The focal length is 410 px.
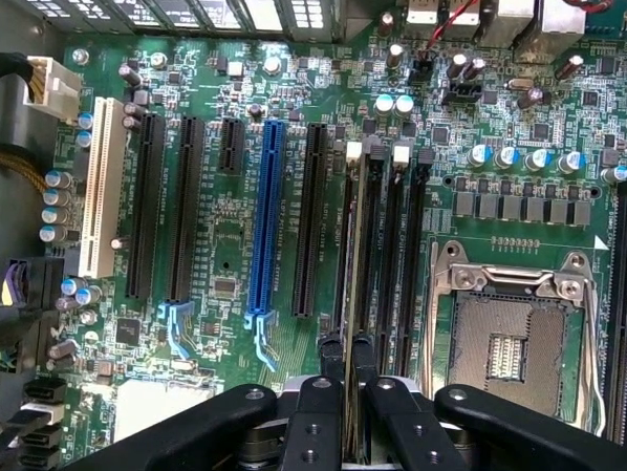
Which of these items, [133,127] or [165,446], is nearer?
[165,446]

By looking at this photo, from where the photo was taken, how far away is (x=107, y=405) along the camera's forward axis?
8.08 inches

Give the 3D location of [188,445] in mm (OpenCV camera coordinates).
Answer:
(-25, 41, 80)

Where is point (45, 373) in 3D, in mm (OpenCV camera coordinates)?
(-136, 70, 207)

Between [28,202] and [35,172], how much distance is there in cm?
1.6

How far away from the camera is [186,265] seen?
0.198 m

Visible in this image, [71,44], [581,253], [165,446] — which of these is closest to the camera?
[165,446]

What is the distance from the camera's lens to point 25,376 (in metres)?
0.206

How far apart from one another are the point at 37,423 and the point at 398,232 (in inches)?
7.63

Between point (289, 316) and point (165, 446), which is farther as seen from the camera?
point (289, 316)

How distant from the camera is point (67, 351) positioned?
0.203 m

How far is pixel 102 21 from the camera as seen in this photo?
197mm

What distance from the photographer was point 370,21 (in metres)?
0.199

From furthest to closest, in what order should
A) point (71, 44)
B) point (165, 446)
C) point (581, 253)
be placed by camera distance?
point (71, 44), point (581, 253), point (165, 446)

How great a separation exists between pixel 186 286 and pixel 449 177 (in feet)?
0.444

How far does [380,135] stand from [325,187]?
0.036 metres

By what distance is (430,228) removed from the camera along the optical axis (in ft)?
0.635

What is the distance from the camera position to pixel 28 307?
16.1 cm

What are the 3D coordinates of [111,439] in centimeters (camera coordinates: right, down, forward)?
(-10.2, 10.3, 20.6)

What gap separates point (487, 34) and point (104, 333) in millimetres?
231

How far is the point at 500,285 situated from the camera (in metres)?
0.189

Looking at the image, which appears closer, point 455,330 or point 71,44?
point 455,330

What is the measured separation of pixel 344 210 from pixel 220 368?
0.098m
